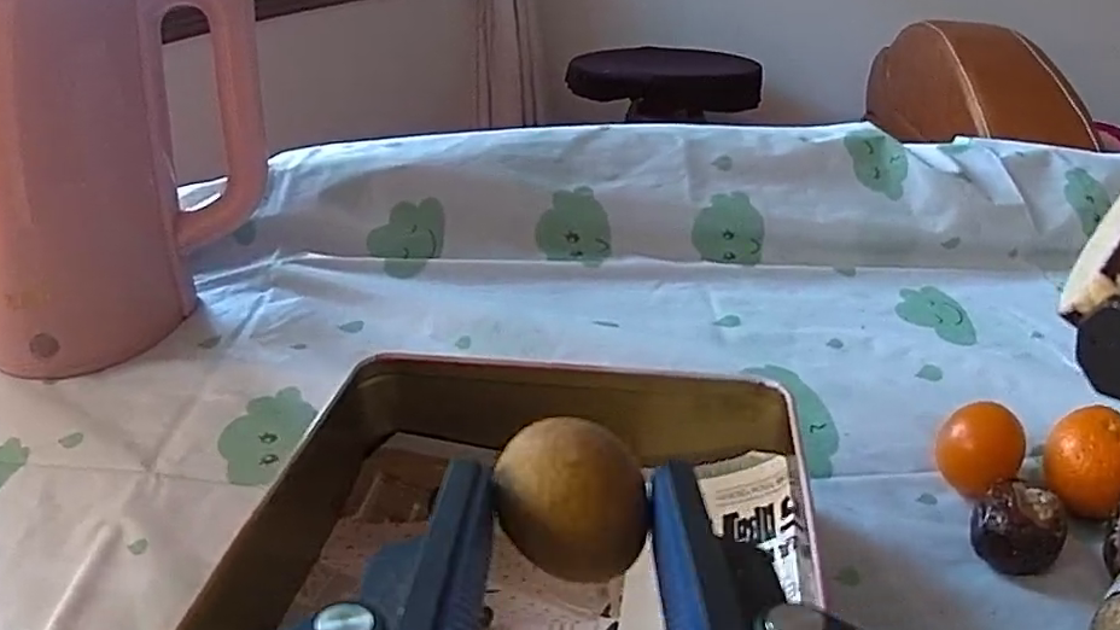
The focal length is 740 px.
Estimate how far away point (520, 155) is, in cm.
44.5
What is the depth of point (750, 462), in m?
0.247
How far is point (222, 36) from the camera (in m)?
0.330
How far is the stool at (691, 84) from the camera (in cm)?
215.5
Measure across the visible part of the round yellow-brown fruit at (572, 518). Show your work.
Actual size ≈ 2.7 cm
Edge pixels: (563, 418), (578, 581)
Size in pixels = √((578 − 563)² + (581 − 418)²) = 164 px
